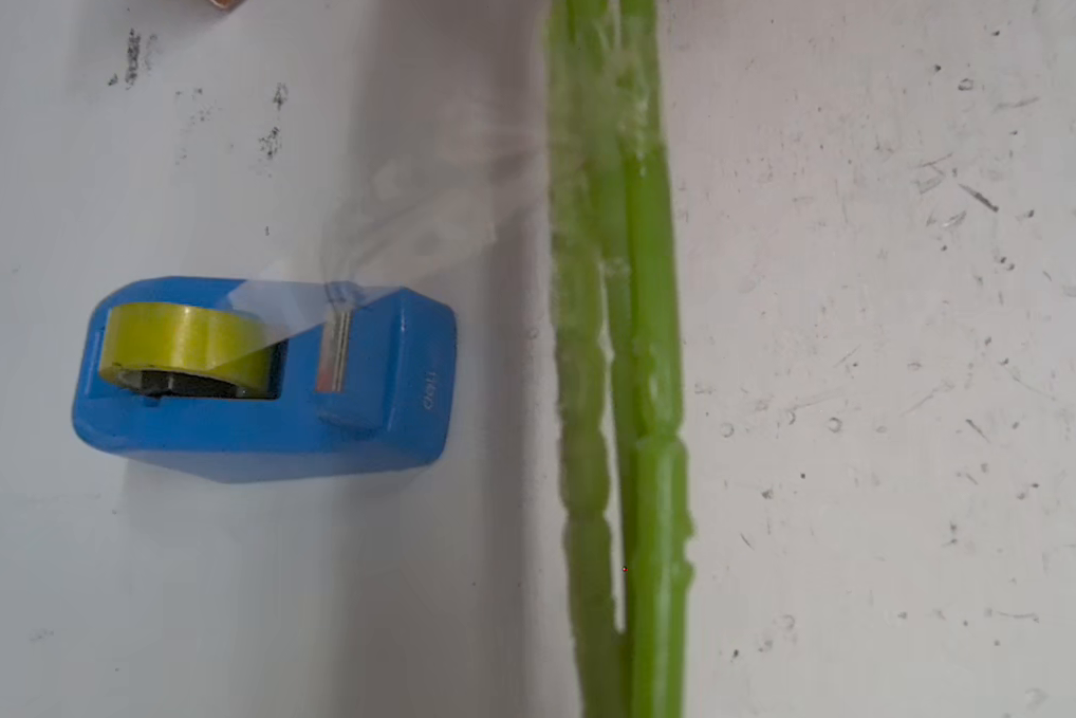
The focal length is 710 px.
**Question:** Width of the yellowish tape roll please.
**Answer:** 2.7 centimetres.

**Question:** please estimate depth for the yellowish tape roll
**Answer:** 21.0 centimetres.

